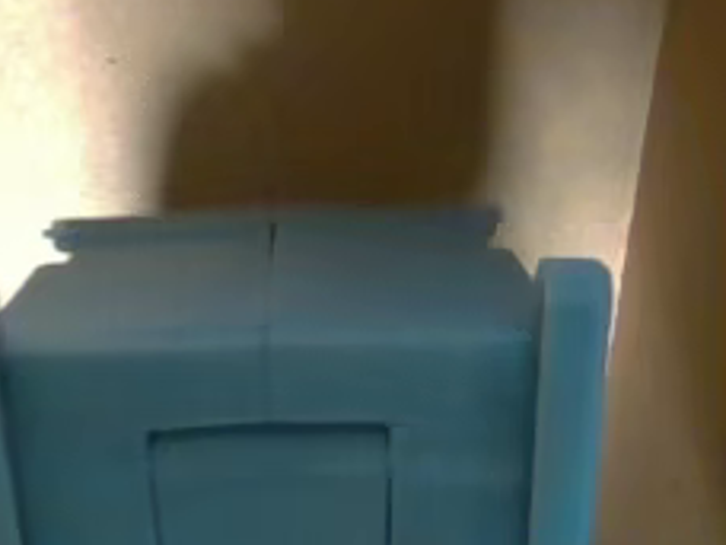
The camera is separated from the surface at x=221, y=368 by seven centimetres.
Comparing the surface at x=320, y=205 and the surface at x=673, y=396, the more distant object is the surface at x=320, y=205.
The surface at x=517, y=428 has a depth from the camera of seven centimetres.
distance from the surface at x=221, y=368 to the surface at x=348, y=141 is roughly ten centimetres
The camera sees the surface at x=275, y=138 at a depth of seventeen centimetres.
